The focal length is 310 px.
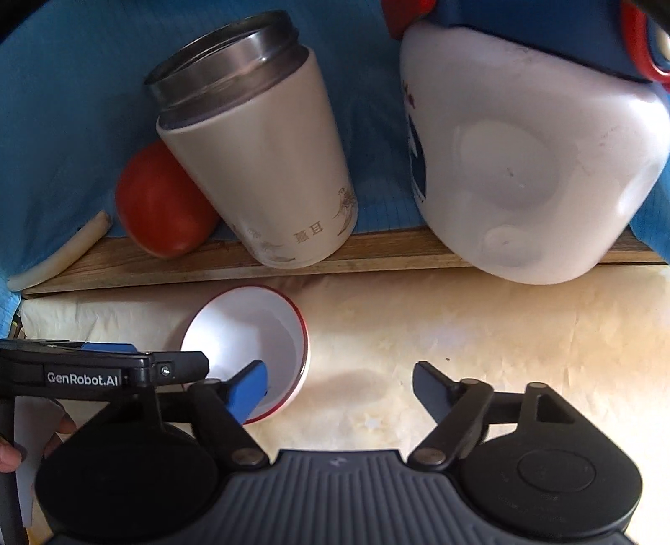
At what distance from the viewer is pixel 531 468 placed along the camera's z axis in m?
0.046

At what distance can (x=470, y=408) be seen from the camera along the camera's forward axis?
0.246 feet

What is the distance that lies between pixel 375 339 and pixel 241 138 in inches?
5.54

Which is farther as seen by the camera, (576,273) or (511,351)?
(511,351)

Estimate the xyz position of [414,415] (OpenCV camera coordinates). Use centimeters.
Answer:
(4.4, 7.1, 16.7)

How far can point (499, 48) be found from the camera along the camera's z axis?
52mm

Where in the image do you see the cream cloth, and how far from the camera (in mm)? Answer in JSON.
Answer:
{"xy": [482, 336], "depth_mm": 168}

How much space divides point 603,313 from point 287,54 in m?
0.197

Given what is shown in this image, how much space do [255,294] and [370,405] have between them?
98 mm

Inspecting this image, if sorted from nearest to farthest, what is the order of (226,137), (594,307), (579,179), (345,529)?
(345,529) < (579,179) < (226,137) < (594,307)

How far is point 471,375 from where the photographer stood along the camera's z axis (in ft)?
0.551

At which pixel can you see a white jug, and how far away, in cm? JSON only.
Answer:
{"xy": [524, 168], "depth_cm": 7.0}

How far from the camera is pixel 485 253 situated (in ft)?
0.376

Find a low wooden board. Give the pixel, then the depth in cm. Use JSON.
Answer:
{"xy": [377, 252], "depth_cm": 15.1}

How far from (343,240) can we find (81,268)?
0.243 metres

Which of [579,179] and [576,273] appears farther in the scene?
[576,273]

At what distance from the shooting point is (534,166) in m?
0.068

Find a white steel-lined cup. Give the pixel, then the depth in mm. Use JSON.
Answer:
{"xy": [260, 155], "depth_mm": 93}

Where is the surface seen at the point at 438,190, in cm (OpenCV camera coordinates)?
(3.7, -3.8, 10.8)

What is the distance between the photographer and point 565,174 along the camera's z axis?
63 millimetres

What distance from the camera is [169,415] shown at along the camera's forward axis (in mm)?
75
